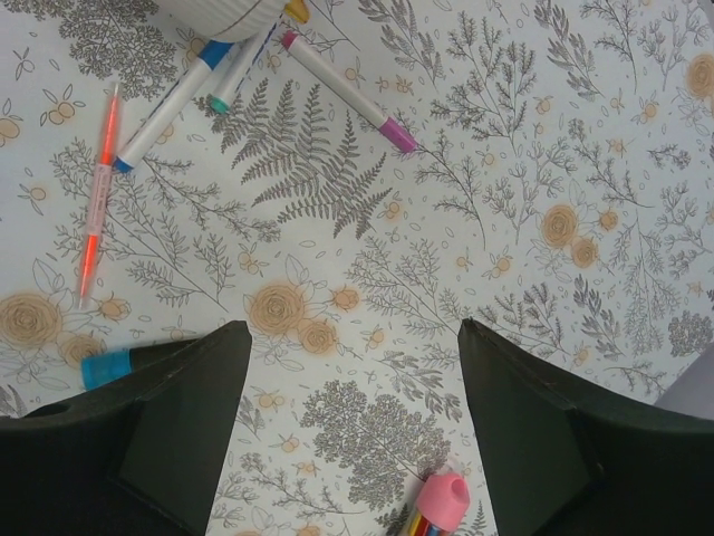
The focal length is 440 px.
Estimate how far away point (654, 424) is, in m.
0.061
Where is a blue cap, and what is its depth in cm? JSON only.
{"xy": [103, 369], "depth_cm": 30.2}
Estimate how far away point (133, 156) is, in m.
0.294
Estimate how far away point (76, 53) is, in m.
0.279
